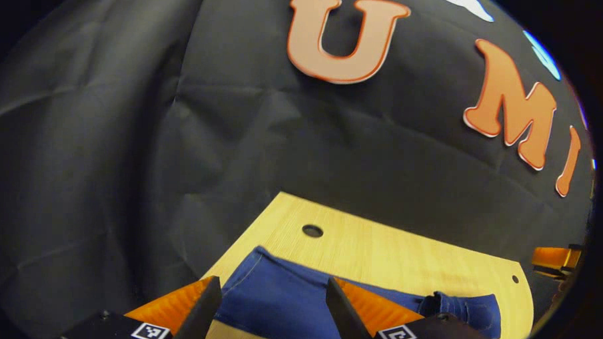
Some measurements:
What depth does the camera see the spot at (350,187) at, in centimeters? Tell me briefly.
58.4 cm or so.
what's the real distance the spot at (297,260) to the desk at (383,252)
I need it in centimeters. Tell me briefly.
roughly 24.9 cm
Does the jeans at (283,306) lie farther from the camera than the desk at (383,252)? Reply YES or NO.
NO
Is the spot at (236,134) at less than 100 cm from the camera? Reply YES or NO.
YES
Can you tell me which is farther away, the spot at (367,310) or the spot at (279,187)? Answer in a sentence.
My answer is the spot at (279,187).
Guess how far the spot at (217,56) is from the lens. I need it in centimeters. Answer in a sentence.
It's 44.0 cm away.
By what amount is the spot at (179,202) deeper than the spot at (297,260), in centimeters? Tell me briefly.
19.6 cm behind.
